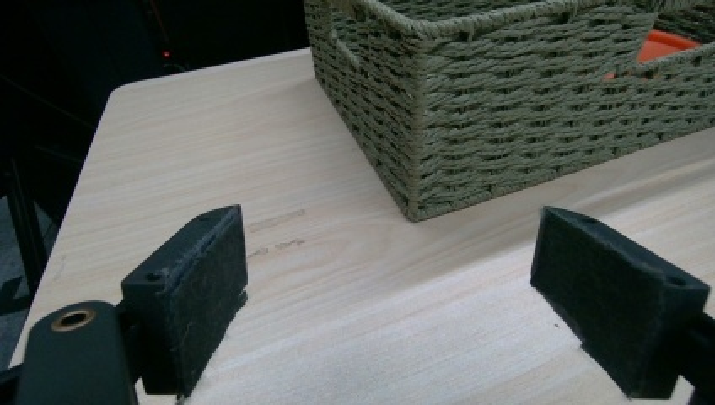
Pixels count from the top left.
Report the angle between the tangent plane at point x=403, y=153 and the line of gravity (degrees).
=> 4°
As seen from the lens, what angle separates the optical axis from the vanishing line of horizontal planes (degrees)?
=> 42°
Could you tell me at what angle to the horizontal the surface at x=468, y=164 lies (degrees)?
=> 85°
